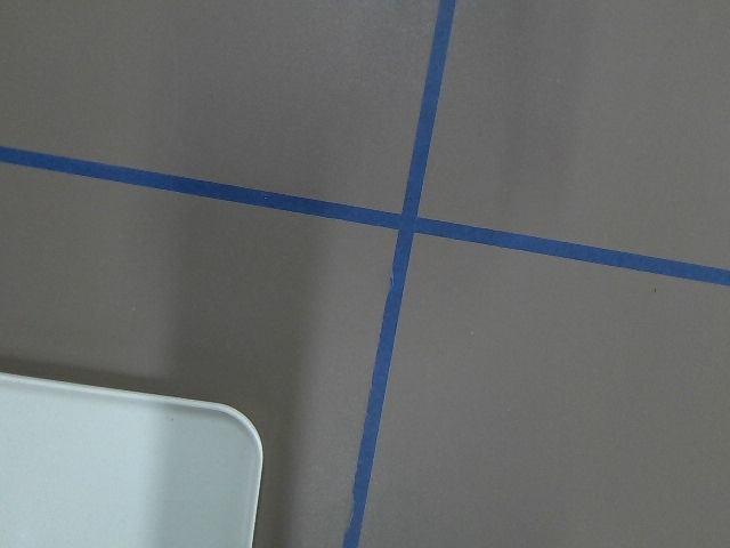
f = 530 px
Please report the distance between the lens and point (115, 209).
(A) 16.6 centimetres (B) 23.8 centimetres (C) 11.6 centimetres (D) 34.1 centimetres
Answer: D
Let me know the depth of point (3, 289).
(A) 34.4 centimetres (B) 24.0 centimetres
Answer: A
distance from camera to point (90, 86)?
(A) 64.3 centimetres (B) 33.7 centimetres
Answer: B
distance from camera to point (244, 279)?
(A) 17.1 centimetres (B) 34.3 centimetres
Answer: B
